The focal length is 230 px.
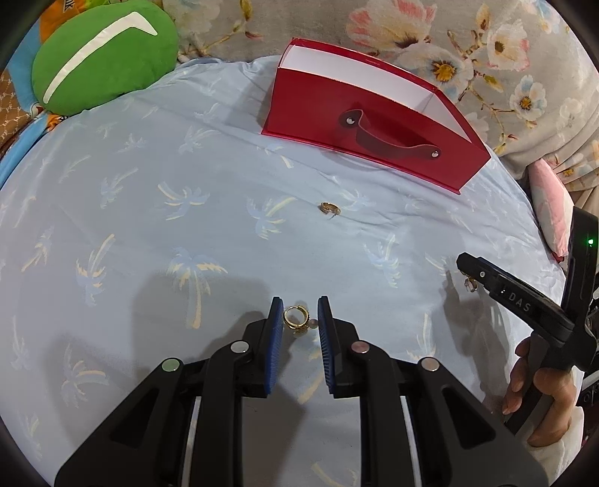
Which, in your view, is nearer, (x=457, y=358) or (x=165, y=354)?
(x=165, y=354)

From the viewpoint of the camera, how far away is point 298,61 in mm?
352

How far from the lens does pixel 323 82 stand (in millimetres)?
201

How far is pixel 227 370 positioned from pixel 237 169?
7.38 inches

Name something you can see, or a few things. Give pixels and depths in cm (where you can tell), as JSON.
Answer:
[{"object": "open red box", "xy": [367, 124], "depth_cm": 23.3}, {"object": "pale blue palm-print bedsheet", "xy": [150, 232], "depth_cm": 15.0}, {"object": "gold hoop earring", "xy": [296, 319]}, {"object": "strap handle", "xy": [388, 147], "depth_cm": 22.7}, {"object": "small gold ring", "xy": [330, 208]}, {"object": "green cushion", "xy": [101, 56]}]

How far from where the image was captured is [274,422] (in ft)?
0.335

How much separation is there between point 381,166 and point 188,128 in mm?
251

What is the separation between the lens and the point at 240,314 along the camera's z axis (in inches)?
5.35

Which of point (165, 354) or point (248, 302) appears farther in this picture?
point (248, 302)

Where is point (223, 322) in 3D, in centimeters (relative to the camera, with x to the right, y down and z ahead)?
(-4.7, 4.9, 13.0)

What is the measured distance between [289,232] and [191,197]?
0.294 feet

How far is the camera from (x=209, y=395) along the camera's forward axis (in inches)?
2.01

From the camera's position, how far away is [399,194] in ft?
0.831

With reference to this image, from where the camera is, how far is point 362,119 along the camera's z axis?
0.217 metres

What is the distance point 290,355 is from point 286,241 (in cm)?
8.4

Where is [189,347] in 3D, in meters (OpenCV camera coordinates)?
(-0.065, 0.062, 0.116)

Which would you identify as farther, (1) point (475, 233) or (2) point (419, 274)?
(1) point (475, 233)

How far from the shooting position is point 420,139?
0.805 feet
